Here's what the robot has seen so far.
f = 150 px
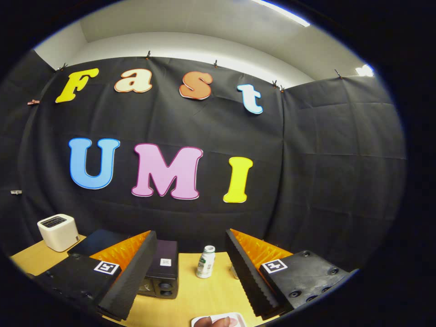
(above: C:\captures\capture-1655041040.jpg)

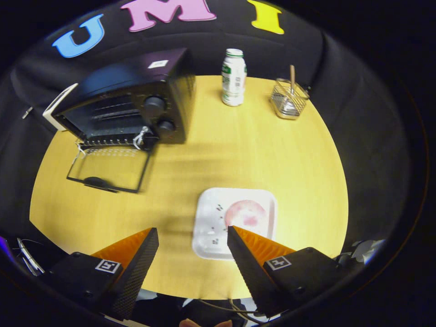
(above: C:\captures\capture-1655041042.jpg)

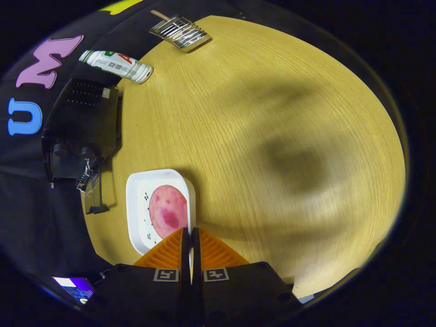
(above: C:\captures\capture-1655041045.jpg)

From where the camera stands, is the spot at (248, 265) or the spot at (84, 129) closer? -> The spot at (248, 265).
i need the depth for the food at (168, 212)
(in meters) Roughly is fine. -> 0.17 m.
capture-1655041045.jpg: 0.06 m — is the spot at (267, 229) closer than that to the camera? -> No.
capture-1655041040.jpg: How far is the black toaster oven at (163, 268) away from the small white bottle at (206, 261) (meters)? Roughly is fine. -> 0.19 m.
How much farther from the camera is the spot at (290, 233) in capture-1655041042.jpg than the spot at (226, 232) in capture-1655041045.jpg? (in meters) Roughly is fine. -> 0.08 m.
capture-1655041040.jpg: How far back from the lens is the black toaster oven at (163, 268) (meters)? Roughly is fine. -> 0.27 m.
